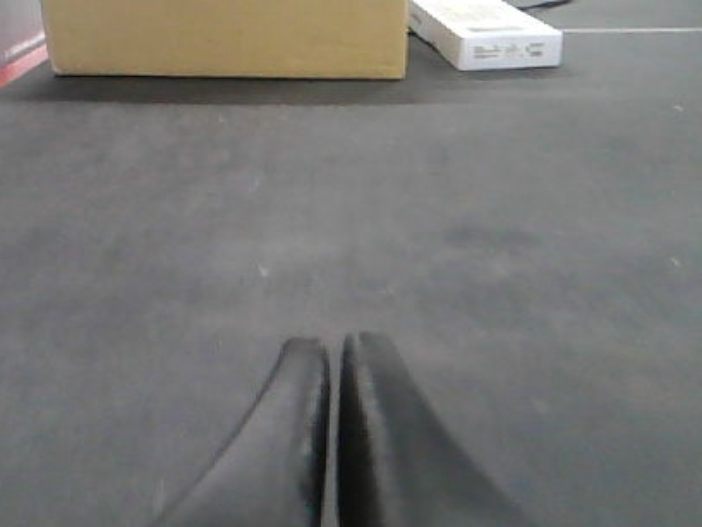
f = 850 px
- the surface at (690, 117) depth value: 885 mm
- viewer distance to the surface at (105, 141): 813 mm
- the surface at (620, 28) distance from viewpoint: 1340 mm
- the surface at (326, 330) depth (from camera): 492 mm
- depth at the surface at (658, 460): 392 mm
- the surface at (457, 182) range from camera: 709 mm
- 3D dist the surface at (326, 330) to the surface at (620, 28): 1044 mm
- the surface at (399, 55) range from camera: 1018 mm
